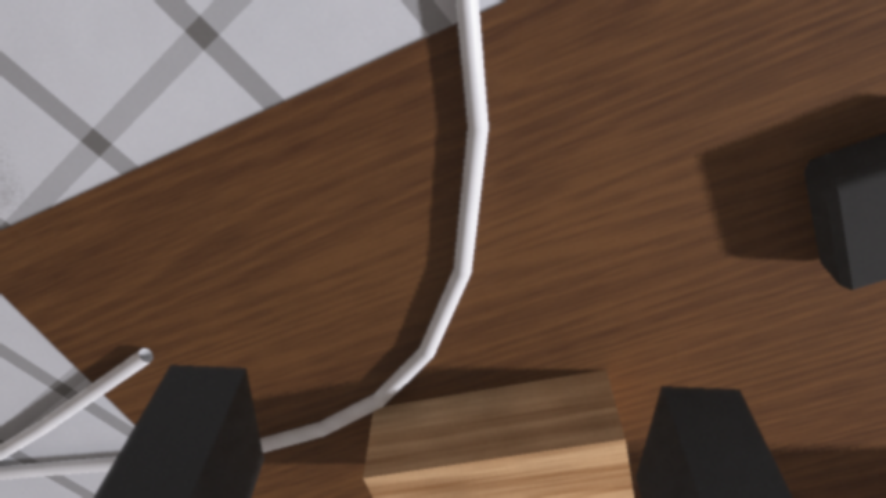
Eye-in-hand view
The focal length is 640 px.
### Please report the left/right offset of the surface at column 877, row 144 from the gripper. (Unit: centimeters) Leave out the unit. Use signs: + is left.
-10.8

### Is my end effector aligned on the block inside 3cm?
no

### Do you know how far the fingertips are from the surface at column 530, row 62? (Unit: centimeters) Leave out the unit.
9.4

### How far off is the surface at column 879, row 133 from the hand's fingertips? (Unit: centimeters) Leave out the unit.
14.3

### Give the along-axis distance from the fingertip plane to the block. (Unit: centimeters) Leave out the unit.
6.1

### how much further forward from the jaw tips to the surface at column 877, row 144
(Unit: centimeters) Leave out the unit.
8.0

